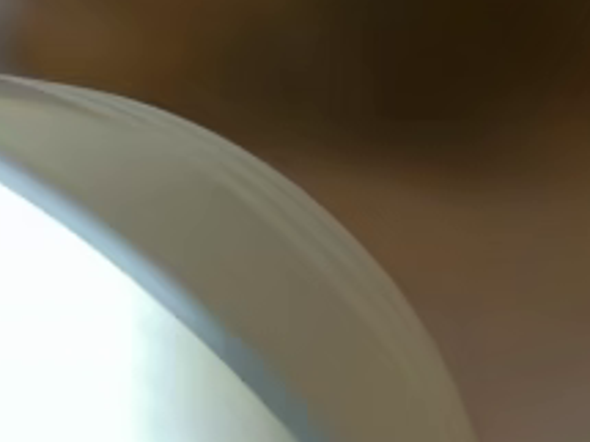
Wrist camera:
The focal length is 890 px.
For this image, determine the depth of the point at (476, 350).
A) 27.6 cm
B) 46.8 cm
A) 27.6 cm
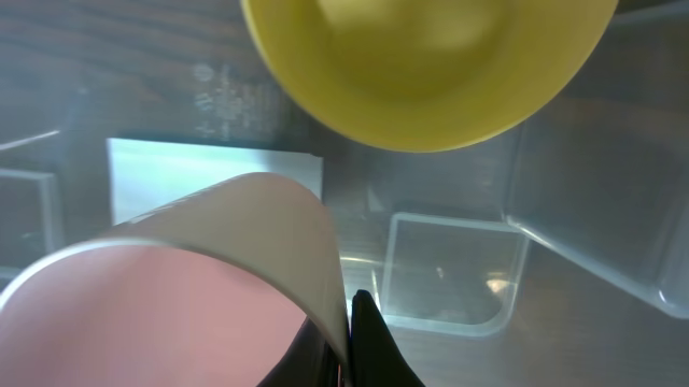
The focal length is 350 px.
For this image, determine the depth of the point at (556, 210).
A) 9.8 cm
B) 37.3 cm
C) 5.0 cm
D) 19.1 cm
D) 19.1 cm
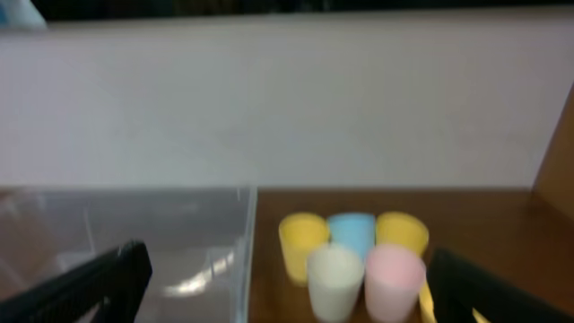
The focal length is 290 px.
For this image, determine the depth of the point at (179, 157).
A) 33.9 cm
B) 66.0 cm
B) 66.0 cm
